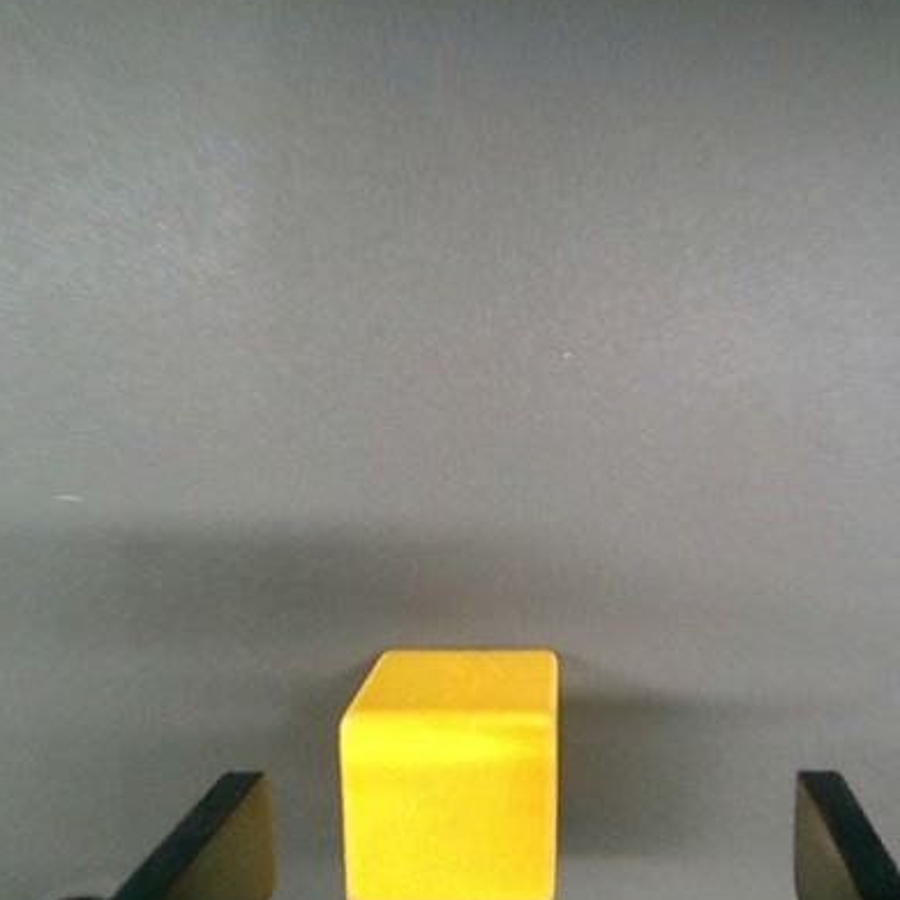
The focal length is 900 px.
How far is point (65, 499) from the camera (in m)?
0.252
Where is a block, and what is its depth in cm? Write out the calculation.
Location: (448, 781)
Opposite edges: (340, 781), (557, 781)
Span in the image = 557 - 340 = 217 px
Physical span ≈ 4.7 cm
Depth = focal length * physical span / span in the image = 900 * 4.7 / 217 = 19.5 cm
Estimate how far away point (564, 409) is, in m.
0.253
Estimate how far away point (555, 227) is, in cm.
24.7
